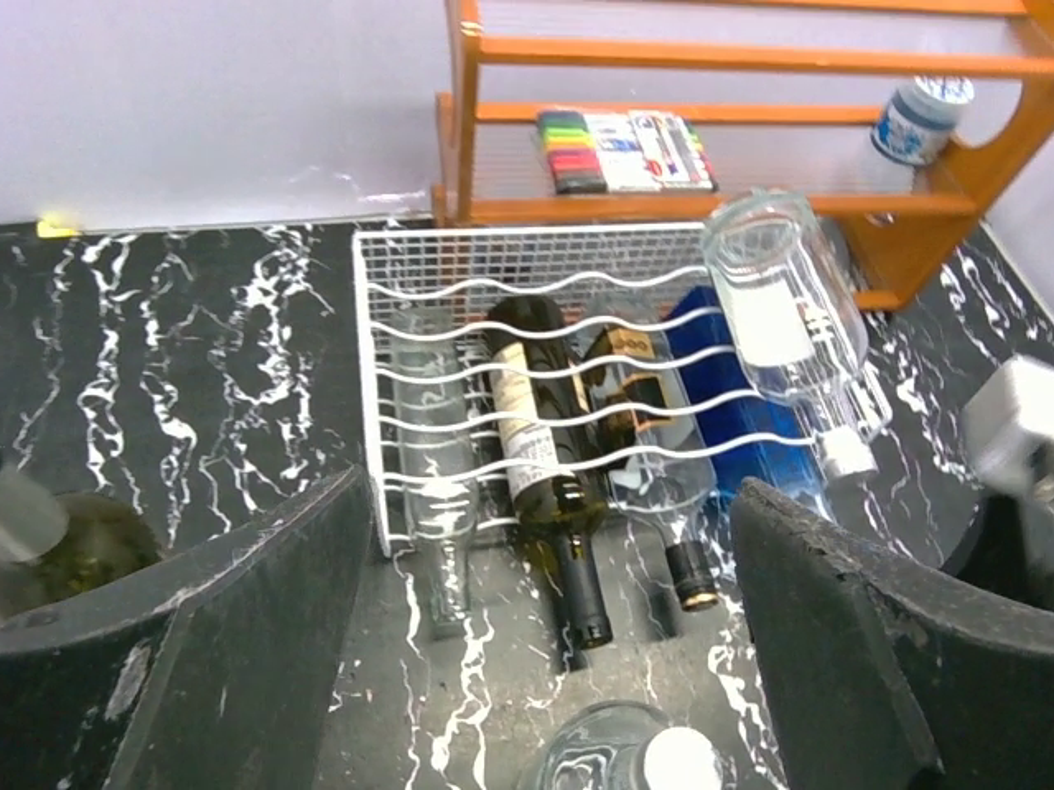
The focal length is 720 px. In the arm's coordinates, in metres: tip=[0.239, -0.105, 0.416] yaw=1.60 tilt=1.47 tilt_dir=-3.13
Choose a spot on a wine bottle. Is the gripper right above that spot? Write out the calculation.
Wine bottle: pixel (63, 542)
Where the gripper would land: (457, 753)
Error right in the image ≈ -0.187 m
Error up in the image ≈ 0.053 m
Image right, in the arm's axes = (cos(yaw), sin(yaw)) = (cos(1.60), sin(1.60)) = (-0.029, 1.000)
Image up, in the arm's axes = (-sin(yaw), cos(yaw)) = (-1.000, -0.029)
Move = error right × image right + error up × image up = -0.187 × (-0.029, 1.000) + 0.053 × (-1.000, -0.029) = (-0.048, -0.189) m
Goal = tip + move = (0.239, -0.105) + (-0.048, -0.189) = (0.191, -0.294) m
Length of the move = √((-0.048)² + (-0.189)²) = 0.195 m
Lined up (within 0.02 m)? 0.195 ≥ 0.02, so no
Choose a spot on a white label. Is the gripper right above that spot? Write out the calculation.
White label: pixel (771, 341)
Where the gripper would land: (457, 753)
Error right in the image ≈ 0.217 m
Error up in the image ≈ 0.279 m
Image right, in the arm's axes = (cos(yaw), sin(yaw)) = (cos(1.60), sin(1.60)) = (-0.029, 1.000)
Image up, in the arm's axes = (-sin(yaw), cos(yaw)) = (-1.000, -0.029)
Move = error right × image right + error up × image up = 0.217 × (-0.029, 1.000) + 0.279 × (-1.000, -0.029) = (-0.285, 0.209) m
Goal = tip + move = (0.239, -0.105) + (-0.285, 0.209) = (-0.046, 0.104) m
Length of the move = √((-0.285)² + 0.209²) = 0.353 m
Lined up (within 0.02 m)? 0.353 ≥ 0.02, so no
